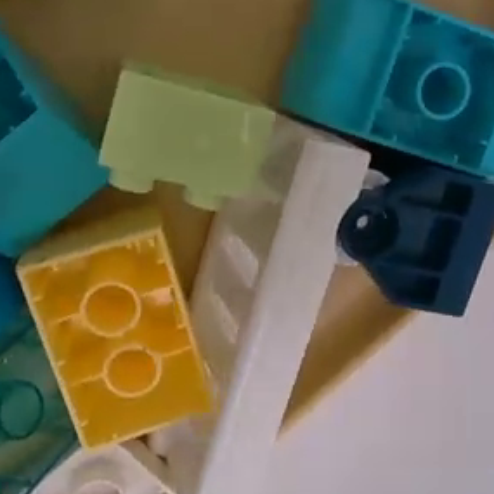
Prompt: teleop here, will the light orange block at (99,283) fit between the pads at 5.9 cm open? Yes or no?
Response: yes

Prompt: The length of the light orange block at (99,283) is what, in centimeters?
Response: 4.9

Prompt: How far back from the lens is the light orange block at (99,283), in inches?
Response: 5.9

